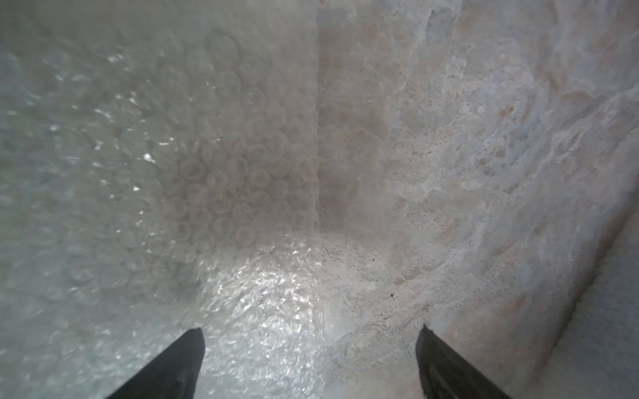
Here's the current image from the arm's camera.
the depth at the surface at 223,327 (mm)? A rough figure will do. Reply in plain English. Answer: Its depth is about 115 millimeters.
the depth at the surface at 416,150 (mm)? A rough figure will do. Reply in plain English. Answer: Its depth is about 129 millimeters.
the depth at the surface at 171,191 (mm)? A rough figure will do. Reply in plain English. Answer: Its depth is about 97 millimeters.
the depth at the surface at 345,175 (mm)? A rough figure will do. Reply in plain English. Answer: Its depth is about 119 millimeters.
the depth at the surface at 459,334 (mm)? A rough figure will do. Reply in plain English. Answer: Its depth is about 172 millimeters.
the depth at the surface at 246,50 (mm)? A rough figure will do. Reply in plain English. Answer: Its depth is about 94 millimeters.
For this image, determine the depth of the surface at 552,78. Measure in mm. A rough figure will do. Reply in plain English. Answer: It's about 148 millimeters away.
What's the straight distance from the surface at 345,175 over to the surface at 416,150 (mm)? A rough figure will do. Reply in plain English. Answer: Just about 45 millimeters.
